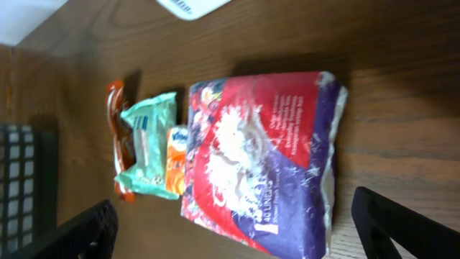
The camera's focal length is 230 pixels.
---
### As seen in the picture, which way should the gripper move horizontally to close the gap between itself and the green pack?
Left.

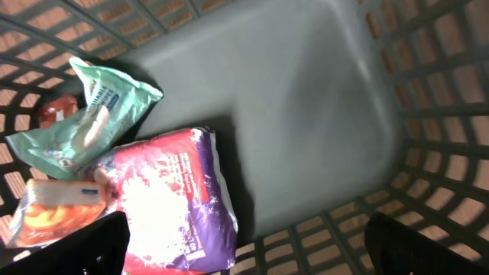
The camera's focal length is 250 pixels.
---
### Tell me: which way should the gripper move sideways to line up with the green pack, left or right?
Left.

